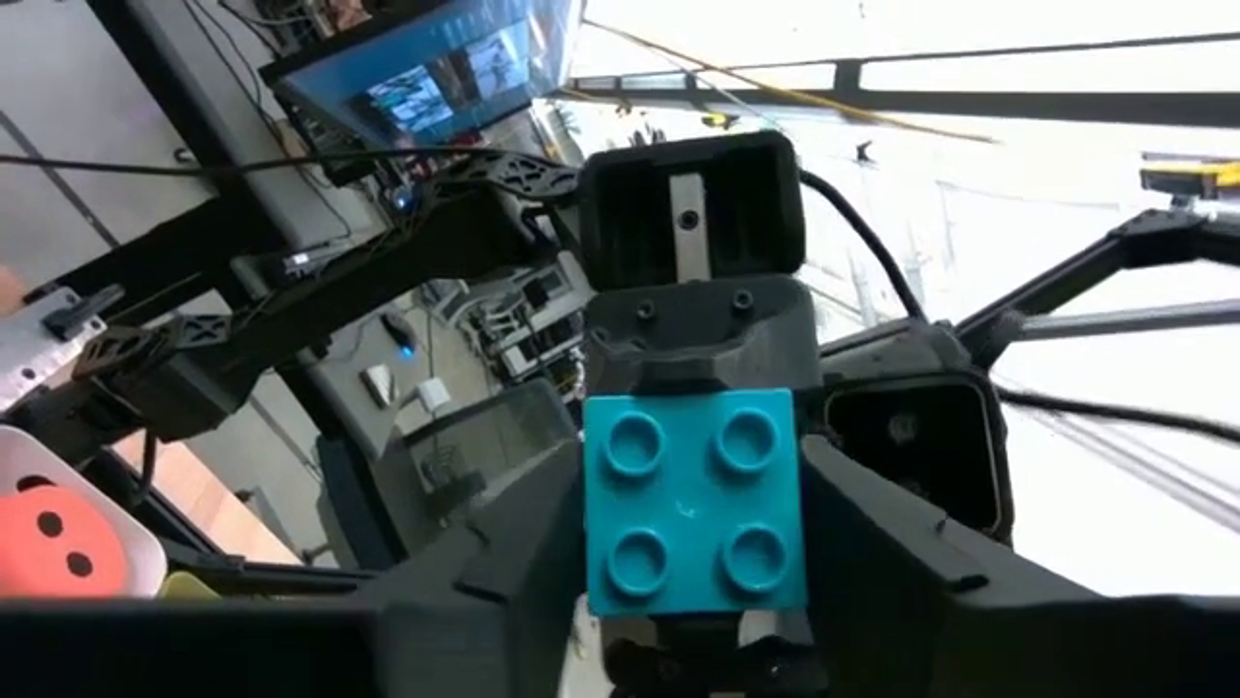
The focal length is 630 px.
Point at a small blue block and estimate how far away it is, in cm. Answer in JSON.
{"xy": [694, 551], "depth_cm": 9.0}
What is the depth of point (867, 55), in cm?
189.0
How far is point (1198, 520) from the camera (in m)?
2.487
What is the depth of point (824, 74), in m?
2.092
